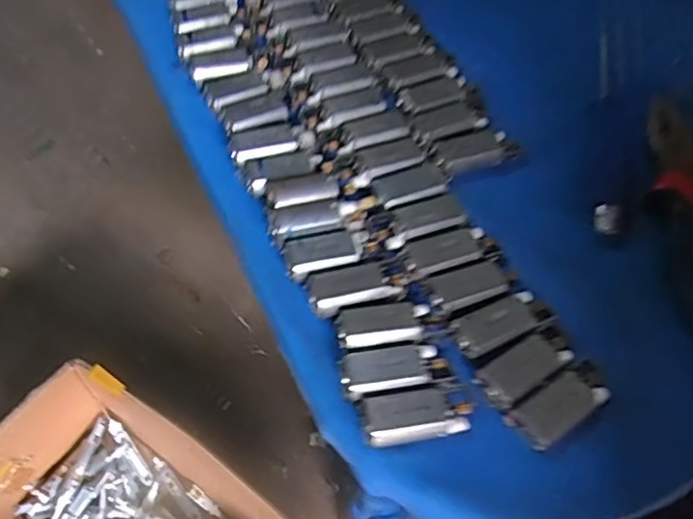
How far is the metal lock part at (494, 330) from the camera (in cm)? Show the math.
Endpoints: (456, 344), (543, 303)
Actual size ≈ 4.3 cm
Size in the image = √((543 - 456)² + (344 - 303)²) = 96 px
Focal length ≈ 620 px
Depth = focal length · actual size / size in the image = 620 · 4.3 / 96 = 27.8 cm
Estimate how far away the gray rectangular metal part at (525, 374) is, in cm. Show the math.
Endpoints: (485, 395), (565, 339)
Actual size ≈ 4.2 cm
Size in the image = √((565 - 485)² + (395 - 339)²) = 98 px
Depth = focal length · actual size / size in the image = 620 · 4.2 / 98 = 26.6 cm
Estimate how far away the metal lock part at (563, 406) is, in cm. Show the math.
Endpoints: (519, 433), (599, 375)
Actual size ≈ 4.1 cm
Size in the image = √((599 - 519)² + (433 - 375)²) = 99 px
Depth = focal length · actual size / size in the image = 620 · 4.1 / 99 = 25.7 cm
